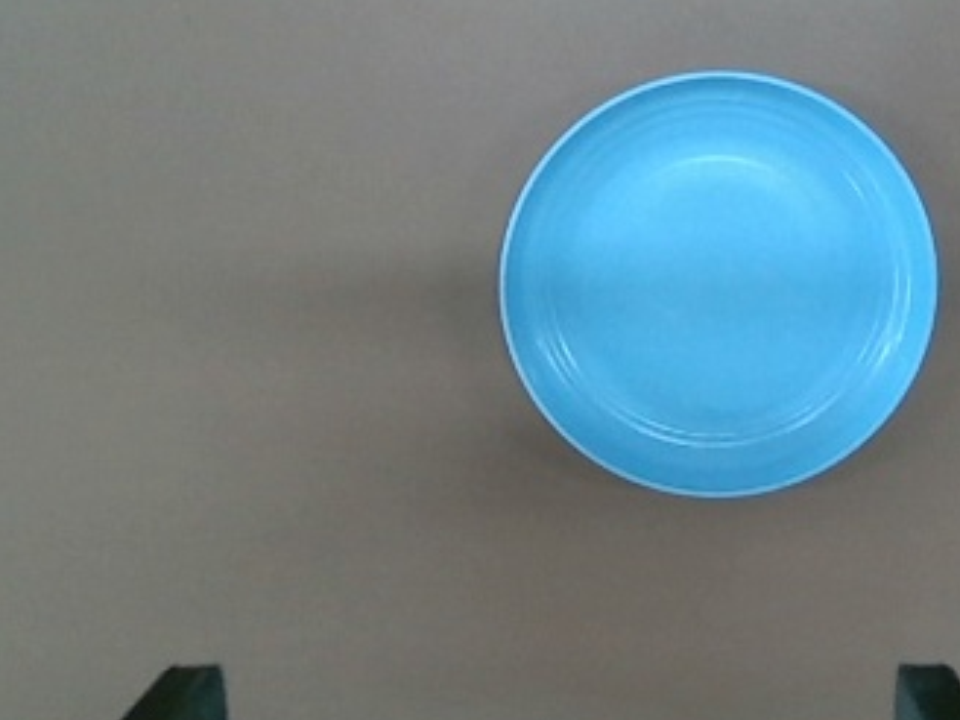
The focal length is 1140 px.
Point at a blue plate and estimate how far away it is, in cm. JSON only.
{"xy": [721, 256], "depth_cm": 52.6}
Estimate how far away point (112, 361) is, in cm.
54.8
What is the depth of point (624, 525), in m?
0.560
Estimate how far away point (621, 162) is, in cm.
51.6
